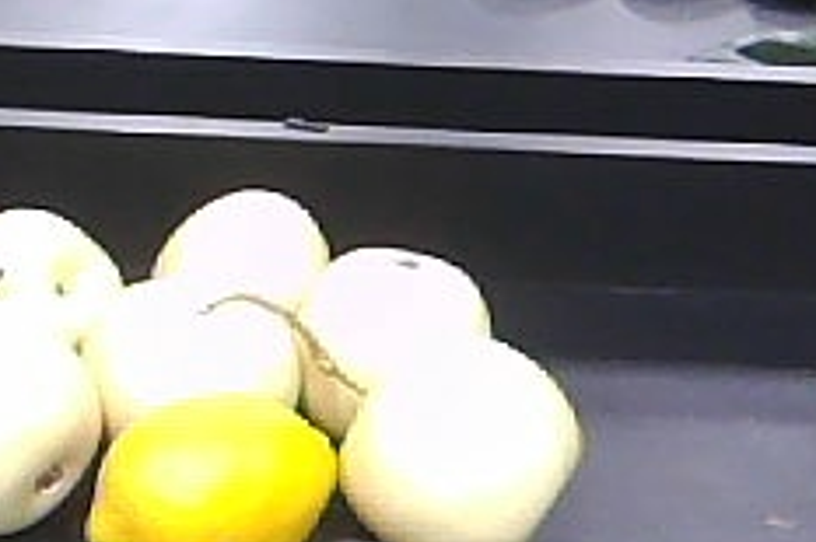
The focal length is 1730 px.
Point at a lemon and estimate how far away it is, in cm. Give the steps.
Location: (218, 473)
Edge pixels: (87, 530), (327, 442)
Span in the image = √((327 - 87)² + (530 - 442)²) = 256 px
Actual span ≈ 8.7 cm
Depth = focal length · actual span / span in the image = 1730 · 8.7 / 256 = 58.8 cm
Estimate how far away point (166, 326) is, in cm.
64.1
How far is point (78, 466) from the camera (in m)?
0.625
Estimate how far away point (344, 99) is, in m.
0.917
